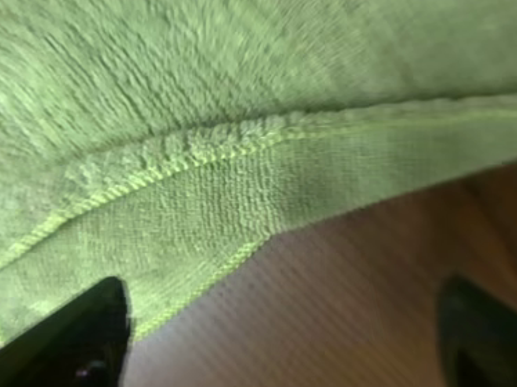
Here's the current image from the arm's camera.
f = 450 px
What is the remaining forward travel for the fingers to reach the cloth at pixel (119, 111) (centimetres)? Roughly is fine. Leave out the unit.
7
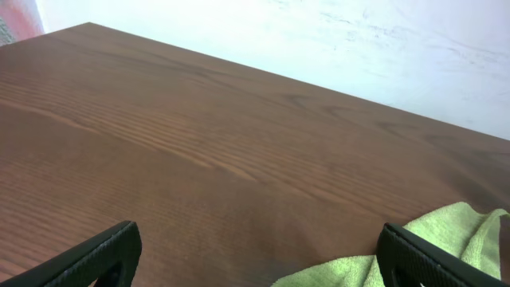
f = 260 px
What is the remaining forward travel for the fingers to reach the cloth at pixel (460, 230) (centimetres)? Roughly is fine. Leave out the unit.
18
